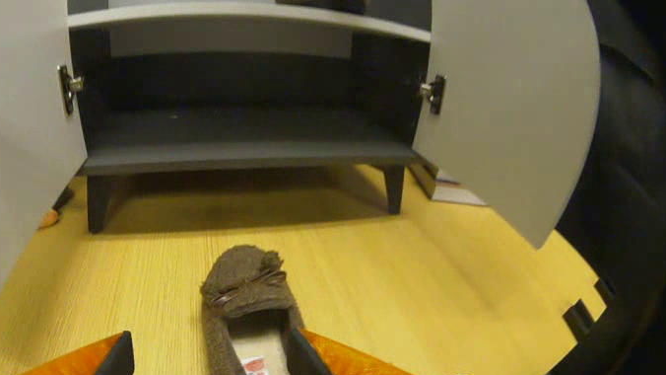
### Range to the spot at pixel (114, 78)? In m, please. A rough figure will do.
0.44

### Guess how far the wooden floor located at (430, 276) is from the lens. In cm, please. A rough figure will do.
39

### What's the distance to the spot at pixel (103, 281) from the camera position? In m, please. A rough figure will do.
0.26

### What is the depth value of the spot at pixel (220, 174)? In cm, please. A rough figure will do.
51

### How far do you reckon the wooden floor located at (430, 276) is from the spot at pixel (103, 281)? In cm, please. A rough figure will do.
39

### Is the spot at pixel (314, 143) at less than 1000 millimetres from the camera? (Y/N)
Y.

